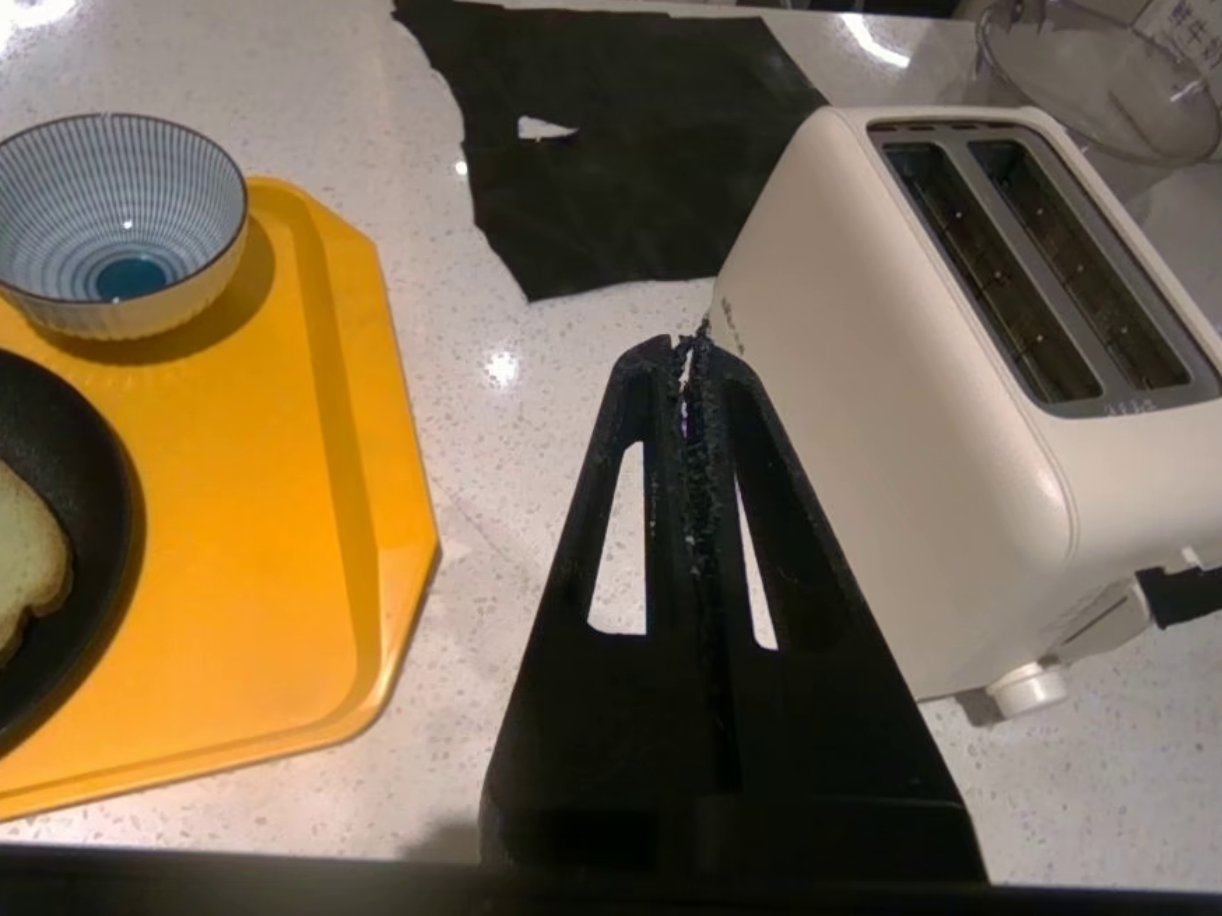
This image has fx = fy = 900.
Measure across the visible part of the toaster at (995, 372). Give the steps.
Actual size ≈ 23.0 cm
Edges: (847, 109), (1141, 631)
Apparent size = √((1141 − 847)² + (631 − 109)²) = 599 px
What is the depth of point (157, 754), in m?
0.329
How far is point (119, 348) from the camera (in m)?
0.419
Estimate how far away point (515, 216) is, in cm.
51.8
